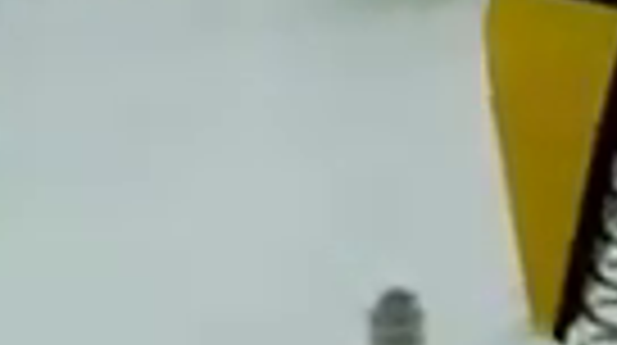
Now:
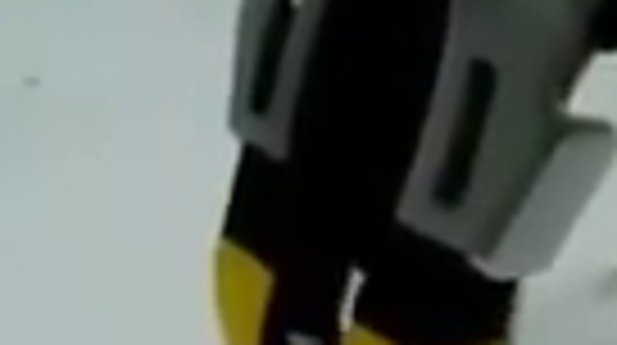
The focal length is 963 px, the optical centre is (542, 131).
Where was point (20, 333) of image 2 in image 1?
out of view
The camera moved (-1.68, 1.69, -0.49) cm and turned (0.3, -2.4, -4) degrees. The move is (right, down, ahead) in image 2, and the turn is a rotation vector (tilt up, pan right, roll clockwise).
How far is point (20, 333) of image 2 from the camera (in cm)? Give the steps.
Same point in image 1: out of view, so can't triangulate
Depth by eye ≈ 27.2 cm
